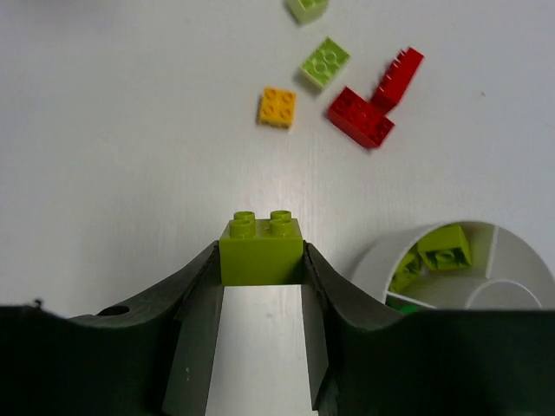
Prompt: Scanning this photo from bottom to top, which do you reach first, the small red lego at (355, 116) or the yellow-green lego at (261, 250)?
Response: The yellow-green lego

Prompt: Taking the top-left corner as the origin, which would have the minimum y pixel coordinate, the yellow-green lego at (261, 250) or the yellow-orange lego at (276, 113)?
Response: The yellow-orange lego

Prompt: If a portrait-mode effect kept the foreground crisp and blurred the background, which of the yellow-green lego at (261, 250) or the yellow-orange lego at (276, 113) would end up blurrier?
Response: The yellow-orange lego

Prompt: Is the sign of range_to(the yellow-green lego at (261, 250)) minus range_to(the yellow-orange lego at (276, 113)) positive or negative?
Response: Negative

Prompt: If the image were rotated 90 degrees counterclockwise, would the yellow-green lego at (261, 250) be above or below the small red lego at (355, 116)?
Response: Below

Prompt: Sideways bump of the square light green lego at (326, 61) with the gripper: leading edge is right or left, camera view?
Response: Right

